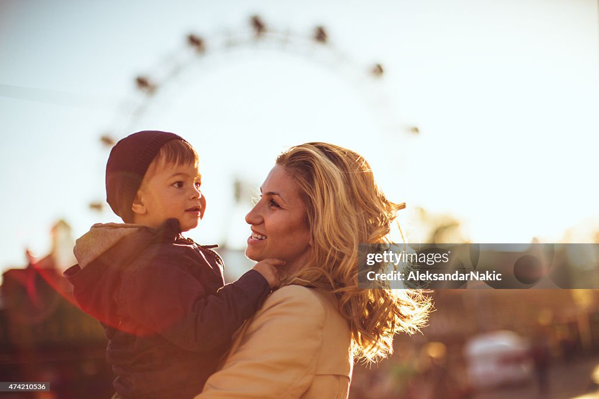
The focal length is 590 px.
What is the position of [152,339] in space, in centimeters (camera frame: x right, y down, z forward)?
(-55, 52, 218)

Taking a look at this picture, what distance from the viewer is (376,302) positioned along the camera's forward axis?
2.57 meters

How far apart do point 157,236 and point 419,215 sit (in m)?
7.54

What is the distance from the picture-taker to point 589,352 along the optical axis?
101 feet

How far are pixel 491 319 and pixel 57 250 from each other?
74.1 feet

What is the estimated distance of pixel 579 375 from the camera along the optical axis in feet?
76.8

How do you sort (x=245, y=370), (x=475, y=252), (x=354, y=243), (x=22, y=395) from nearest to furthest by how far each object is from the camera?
(x=245, y=370)
(x=354, y=243)
(x=475, y=252)
(x=22, y=395)

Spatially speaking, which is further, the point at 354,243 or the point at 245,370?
the point at 354,243

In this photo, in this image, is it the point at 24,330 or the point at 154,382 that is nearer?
the point at 154,382

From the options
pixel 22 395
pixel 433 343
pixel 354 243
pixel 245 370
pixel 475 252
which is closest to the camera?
pixel 245 370

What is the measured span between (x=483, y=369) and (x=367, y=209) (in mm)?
18560

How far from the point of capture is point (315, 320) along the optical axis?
2.18 meters

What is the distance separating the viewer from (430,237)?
34.9 metres

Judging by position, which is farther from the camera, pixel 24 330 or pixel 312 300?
pixel 24 330

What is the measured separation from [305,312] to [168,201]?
78 centimetres

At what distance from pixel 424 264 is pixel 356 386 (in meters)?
16.0

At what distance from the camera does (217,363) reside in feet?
7.63

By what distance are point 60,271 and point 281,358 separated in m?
10.6

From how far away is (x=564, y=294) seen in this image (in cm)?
3159

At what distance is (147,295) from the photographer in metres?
2.12

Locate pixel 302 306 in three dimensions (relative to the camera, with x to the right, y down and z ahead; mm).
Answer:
(12, 399, 2184)

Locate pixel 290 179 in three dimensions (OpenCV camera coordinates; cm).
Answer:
(-4, -9, 265)

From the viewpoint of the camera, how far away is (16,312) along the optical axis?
32.2 feet
